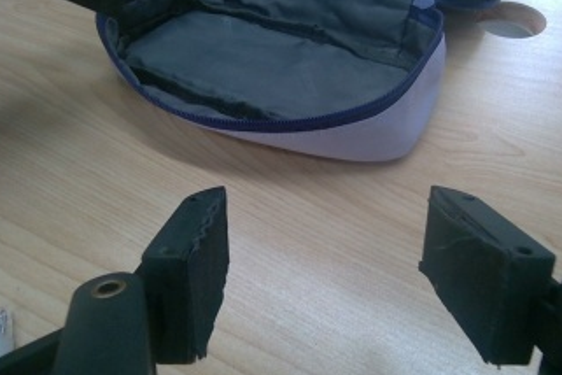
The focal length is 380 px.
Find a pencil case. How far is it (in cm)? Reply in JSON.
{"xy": [296, 65], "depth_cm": 25.2}
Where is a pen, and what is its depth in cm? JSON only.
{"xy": [0, 323], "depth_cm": 16.3}
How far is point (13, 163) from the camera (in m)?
0.229
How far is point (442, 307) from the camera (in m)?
0.161
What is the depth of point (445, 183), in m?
0.198
